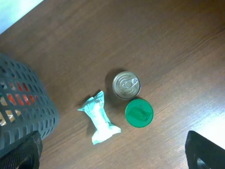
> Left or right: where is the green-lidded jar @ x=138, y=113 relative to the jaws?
right
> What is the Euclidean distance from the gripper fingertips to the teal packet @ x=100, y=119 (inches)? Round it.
approximately 13 inches
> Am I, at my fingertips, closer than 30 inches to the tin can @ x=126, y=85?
yes
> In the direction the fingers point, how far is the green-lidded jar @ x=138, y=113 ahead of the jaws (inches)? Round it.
approximately 9 inches
